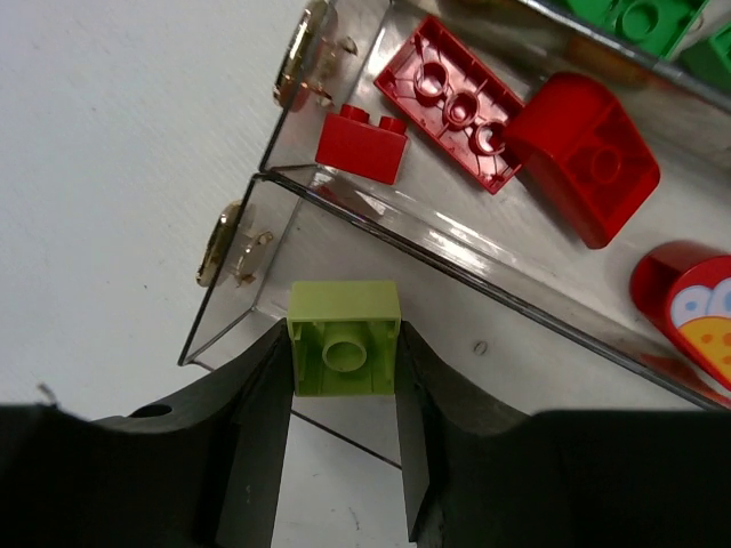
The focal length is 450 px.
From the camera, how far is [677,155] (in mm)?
181

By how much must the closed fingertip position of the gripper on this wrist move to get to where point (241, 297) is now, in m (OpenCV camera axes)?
(-0.049, -0.009, 0.049)

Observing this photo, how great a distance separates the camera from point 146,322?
9.47 inches

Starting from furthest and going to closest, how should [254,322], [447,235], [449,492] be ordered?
[254,322]
[447,235]
[449,492]

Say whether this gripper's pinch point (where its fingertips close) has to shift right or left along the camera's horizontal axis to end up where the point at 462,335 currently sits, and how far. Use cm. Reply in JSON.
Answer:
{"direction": "right", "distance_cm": 5.3}

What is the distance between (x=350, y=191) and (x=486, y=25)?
84 millimetres

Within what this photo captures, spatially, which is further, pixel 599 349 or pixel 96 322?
pixel 96 322

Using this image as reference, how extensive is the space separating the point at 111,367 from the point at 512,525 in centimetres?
26.3

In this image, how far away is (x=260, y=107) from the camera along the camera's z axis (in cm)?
20.3

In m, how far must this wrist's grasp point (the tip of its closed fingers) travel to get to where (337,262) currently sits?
0.072

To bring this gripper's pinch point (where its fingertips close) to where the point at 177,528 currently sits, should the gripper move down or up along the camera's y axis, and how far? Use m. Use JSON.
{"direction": "down", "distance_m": 0.017}

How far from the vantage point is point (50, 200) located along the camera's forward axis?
0.231 meters

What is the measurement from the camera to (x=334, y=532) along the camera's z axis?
25.7 cm

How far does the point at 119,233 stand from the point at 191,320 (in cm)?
5.8

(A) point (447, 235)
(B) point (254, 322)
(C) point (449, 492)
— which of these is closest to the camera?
(C) point (449, 492)

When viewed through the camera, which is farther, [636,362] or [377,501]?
[377,501]

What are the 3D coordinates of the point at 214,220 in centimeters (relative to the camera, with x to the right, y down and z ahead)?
(-7.5, -2.9, 22.0)

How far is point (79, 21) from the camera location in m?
0.205

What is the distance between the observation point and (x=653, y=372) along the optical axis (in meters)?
0.147

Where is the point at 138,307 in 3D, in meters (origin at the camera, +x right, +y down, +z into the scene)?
(-0.122, 0.015, 0.239)

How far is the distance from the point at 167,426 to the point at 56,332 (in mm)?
241

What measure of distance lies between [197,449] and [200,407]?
20 mm

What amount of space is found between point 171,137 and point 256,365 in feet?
0.514

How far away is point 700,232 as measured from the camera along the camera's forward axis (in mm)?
189

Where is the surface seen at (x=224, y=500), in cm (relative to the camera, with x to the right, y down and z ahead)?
(-2.2, 3.5, 7.0)

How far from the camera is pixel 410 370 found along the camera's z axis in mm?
102

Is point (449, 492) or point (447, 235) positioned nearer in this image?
point (449, 492)
